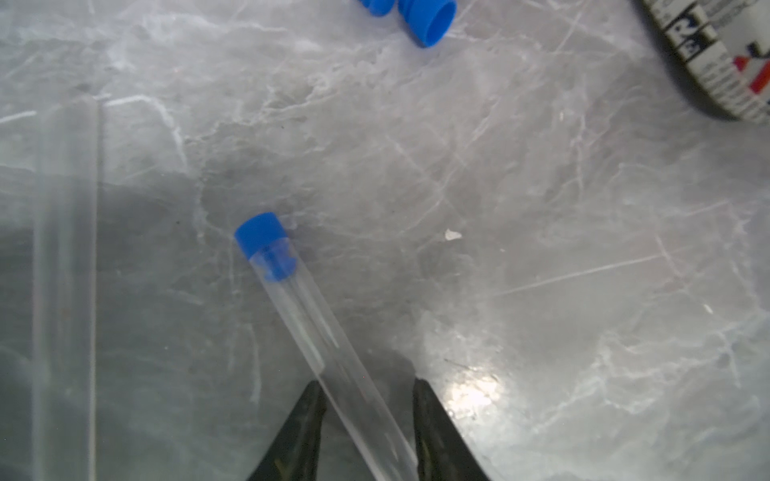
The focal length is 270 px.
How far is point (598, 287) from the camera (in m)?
0.100
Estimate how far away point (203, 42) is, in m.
0.107
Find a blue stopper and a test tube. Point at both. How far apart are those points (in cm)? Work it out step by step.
Blue stopper: pixel (429, 15), depth ≈ 9.5 cm
Test tube: pixel (317, 331), depth ≈ 9.8 cm
Offset across the image ≈ 11.3 cm
Depth offset = 9.8 - 9.5 = 0.3 cm
Total distance = sqrt(offset across the image^2 + depth offset^2) = sqrt(11.3^2 + 0.3^2) = 11.3 cm
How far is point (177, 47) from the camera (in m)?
0.107
